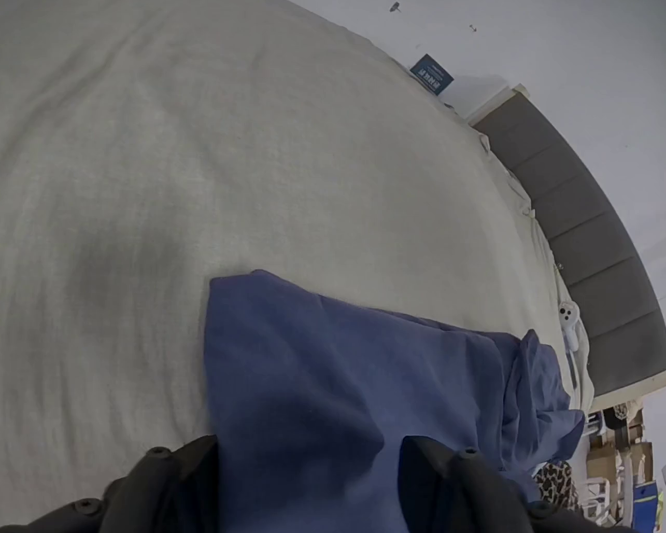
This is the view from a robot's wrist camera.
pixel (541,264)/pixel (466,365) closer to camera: Pixel (466,365)
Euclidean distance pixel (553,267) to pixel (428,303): 74.4 cm
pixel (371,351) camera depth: 15.5 cm
